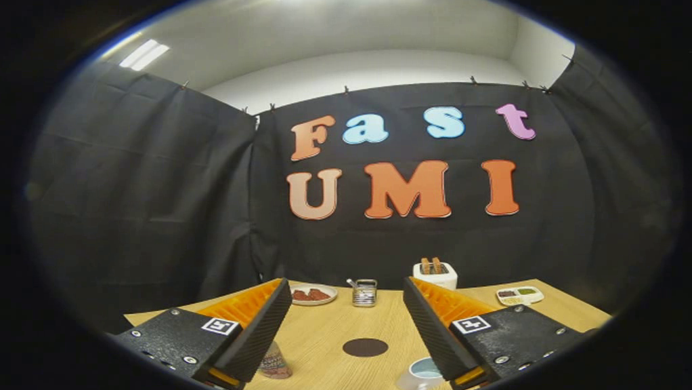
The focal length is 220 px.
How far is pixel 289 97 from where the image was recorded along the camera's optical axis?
158.5cm

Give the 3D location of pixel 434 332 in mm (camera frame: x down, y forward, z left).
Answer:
(76, 82, -44)

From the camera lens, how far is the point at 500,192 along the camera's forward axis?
80.0 cm

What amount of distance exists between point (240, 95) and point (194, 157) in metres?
1.195

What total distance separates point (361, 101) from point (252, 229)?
3.626ft

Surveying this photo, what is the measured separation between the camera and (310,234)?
1.160 metres

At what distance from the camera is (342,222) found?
1092mm

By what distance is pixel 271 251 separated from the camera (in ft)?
4.128

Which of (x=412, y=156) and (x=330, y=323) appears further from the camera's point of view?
(x=412, y=156)

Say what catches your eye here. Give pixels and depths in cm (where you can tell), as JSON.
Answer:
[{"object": "small metal jar", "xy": [365, 292], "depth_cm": 71.4}, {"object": "cup", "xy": [422, 375]}, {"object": "bottle", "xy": [274, 361]}, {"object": "white toaster", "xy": [436, 273], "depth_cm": 61.5}, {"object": "plate", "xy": [332, 295], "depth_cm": 80.5}, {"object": "dark round coaster", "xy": [365, 347], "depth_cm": 40.9}]

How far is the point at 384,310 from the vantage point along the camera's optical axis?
2.136 ft

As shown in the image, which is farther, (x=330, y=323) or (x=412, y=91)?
(x=412, y=91)

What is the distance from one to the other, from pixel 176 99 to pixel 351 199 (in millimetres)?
1249

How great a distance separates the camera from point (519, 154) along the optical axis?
0.775 metres

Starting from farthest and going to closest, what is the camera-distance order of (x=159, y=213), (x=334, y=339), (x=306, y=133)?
1. (x=306, y=133)
2. (x=159, y=213)
3. (x=334, y=339)

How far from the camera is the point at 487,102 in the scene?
864mm

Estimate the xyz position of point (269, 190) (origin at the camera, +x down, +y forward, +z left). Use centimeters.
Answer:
(-3.7, 131.9, 47.1)

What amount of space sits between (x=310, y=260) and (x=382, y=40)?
1934mm
